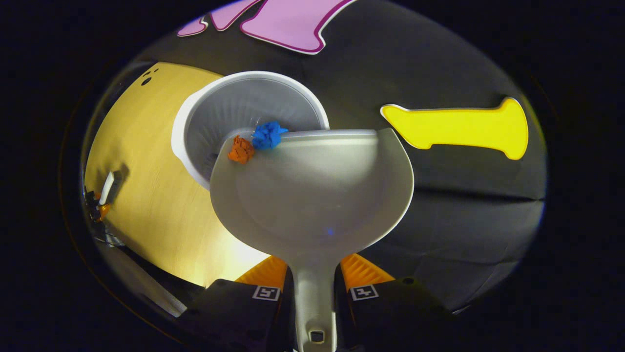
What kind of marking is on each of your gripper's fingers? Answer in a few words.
A black-and-white square tag
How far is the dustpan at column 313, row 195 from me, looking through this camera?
Approximately 176 millimetres
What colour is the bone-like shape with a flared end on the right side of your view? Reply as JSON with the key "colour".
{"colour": "yellow"}
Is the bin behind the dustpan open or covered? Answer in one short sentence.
The bin is open at the top.
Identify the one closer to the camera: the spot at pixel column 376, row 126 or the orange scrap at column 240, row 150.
The orange scrap at column 240, row 150
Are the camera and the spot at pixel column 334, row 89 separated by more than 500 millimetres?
No
